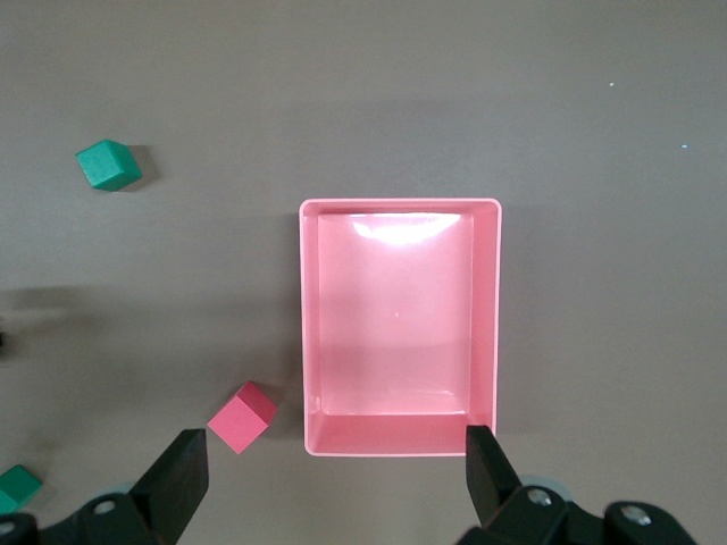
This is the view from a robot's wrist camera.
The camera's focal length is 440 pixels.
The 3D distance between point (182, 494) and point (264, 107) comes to 56.8 centimeters.
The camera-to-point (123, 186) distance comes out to 62.0 centimeters.
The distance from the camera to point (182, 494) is 12.9 centimeters.
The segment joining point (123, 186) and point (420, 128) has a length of 42.8 centimeters.
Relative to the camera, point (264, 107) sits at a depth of 60.6 centimeters.
